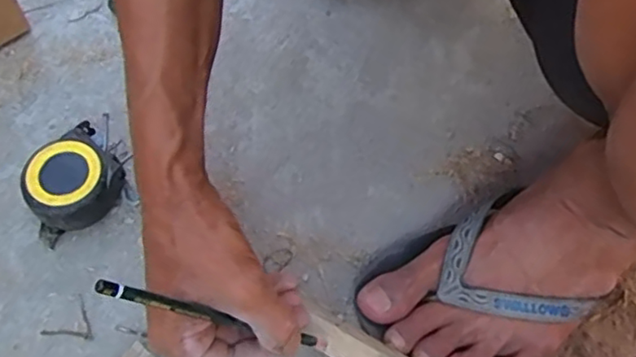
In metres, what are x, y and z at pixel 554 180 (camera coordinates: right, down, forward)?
(0.162, 0.001, 0.431)

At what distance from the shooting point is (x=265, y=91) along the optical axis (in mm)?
555

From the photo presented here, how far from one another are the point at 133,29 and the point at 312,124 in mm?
229

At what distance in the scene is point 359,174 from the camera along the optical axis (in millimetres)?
524

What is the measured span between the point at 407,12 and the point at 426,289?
286 mm

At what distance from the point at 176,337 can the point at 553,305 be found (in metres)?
0.26

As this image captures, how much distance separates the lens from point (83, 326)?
17.84 inches

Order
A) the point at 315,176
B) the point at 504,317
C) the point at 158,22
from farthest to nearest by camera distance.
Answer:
1. the point at 315,176
2. the point at 504,317
3. the point at 158,22

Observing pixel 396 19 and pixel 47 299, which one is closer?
pixel 47 299

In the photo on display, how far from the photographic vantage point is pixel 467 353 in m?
0.44

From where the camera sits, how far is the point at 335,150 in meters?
0.53

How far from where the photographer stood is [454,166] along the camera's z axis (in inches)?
20.82

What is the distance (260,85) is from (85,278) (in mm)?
226

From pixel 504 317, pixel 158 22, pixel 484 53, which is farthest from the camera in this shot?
pixel 484 53

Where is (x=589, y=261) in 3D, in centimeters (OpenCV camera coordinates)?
(18.7, 5.7, 43.6)

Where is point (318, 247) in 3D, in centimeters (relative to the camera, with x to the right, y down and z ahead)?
(0.0, 5.5, 49.4)

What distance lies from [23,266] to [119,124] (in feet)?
0.47

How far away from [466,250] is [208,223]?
0.19 meters

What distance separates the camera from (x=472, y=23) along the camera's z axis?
1.958 feet

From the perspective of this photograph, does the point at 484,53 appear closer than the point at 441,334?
No

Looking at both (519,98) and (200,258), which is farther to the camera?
(519,98)

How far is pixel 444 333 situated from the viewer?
0.44 meters

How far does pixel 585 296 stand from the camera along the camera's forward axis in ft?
1.46
